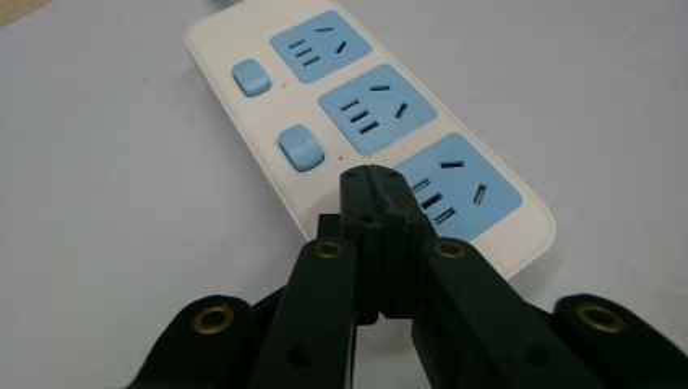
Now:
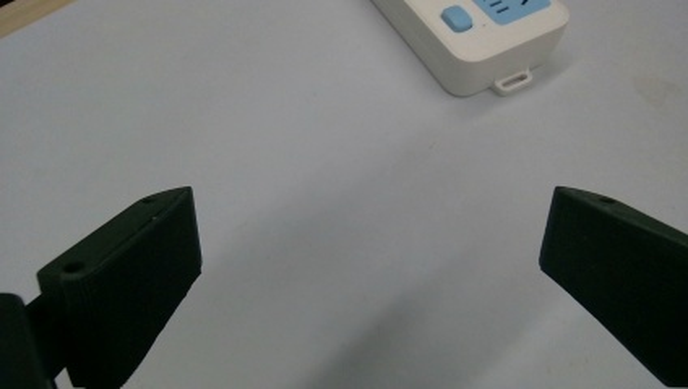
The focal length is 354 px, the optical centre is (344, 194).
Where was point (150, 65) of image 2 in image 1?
out of view
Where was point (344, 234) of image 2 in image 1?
out of view
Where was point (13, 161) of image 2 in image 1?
out of view
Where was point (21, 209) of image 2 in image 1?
out of view
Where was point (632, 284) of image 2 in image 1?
on the gripper
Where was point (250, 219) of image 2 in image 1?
out of view
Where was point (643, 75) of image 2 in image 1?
[667, 288]
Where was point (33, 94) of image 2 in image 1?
out of view
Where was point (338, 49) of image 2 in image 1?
[189, 248]
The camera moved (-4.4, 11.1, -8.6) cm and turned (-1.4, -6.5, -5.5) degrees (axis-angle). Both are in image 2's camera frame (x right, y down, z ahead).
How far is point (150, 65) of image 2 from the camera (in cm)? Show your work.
Same point in image 1: out of view, so can't triangulate
Depth ≈ 24.9 cm
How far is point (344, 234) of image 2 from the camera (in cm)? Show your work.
Same point in image 1: out of view, so can't triangulate
Depth ≈ 17.8 cm
